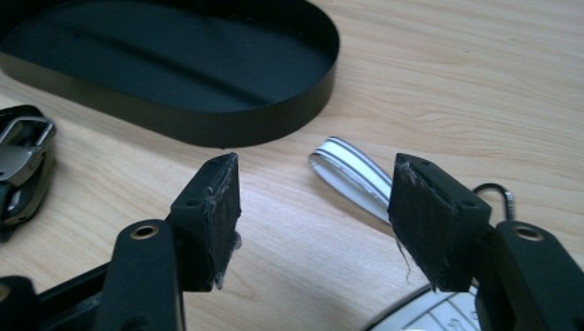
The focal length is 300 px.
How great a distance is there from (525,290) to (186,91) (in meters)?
0.214

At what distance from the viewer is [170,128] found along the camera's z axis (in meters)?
0.183

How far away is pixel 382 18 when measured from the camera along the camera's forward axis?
292 mm

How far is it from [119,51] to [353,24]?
0.209 m

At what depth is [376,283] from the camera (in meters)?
0.137

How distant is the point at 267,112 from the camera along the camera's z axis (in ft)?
0.553

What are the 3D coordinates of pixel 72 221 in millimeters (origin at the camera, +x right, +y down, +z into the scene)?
(-114, 29, 154)

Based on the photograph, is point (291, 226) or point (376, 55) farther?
point (376, 55)

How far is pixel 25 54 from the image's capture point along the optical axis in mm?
243

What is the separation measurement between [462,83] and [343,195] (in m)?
0.147

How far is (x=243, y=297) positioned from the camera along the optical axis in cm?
13.2

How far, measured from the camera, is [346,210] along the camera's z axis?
16.0 centimetres

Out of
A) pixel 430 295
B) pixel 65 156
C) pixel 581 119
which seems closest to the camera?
pixel 430 295

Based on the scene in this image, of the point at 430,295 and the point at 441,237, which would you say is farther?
the point at 430,295

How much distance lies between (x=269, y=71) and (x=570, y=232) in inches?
8.23

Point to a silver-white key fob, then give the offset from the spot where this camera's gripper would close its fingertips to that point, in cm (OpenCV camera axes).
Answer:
(354, 177), offset (2.3, -0.1, 3.7)

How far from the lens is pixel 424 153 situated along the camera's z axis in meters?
0.186

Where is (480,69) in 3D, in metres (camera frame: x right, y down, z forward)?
(0.153, -0.078, 0.242)
